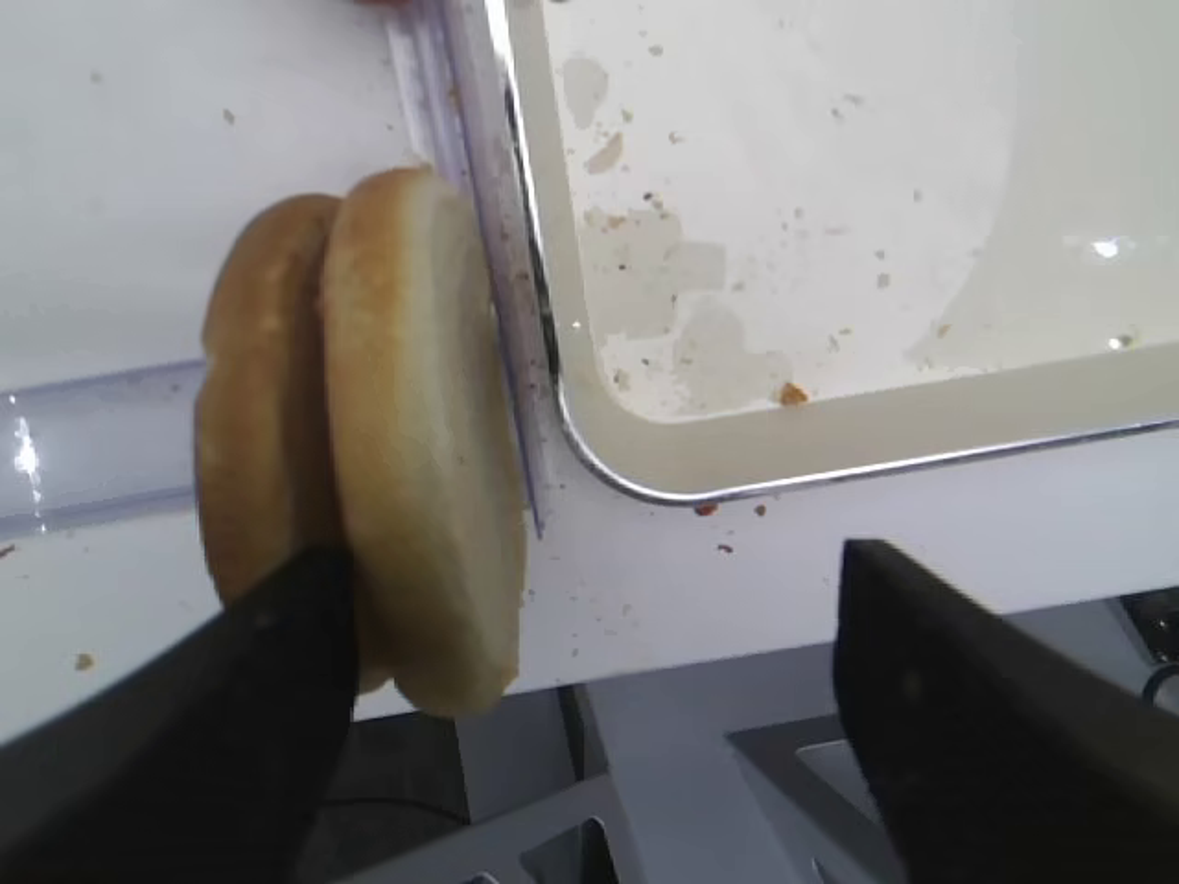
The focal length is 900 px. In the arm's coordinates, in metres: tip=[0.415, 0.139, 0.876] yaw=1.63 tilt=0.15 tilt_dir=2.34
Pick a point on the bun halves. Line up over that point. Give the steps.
Bun halves: pixel (398, 444)
Going straight down, the gripper lands at: (554, 434)
Error right in the picture ≈ -0.026 m
Error up in the picture ≈ 0.023 m
Picture right, in the arm's axes = (cos(yaw), sin(yaw)) = (cos(1.63), sin(1.63)) = (-0.059, 0.998)
Picture up, in the arm's axes = (-sin(yaw), cos(yaw)) = (-0.998, -0.059)
Move = error right · picture right + error up · picture up = -0.026 · (-0.059, 0.998) + 0.023 · (-0.998, -0.059) = (-0.021, -0.027) m
New position = tip + move = (0.415, 0.139) + (-0.021, -0.027) = (0.394, 0.112) m
Length of the move = √((-0.021)² + (-0.027)²) = 0.034 m
Already lined up (within 0.02 m)? 0.034 ≥ 0.02, so no
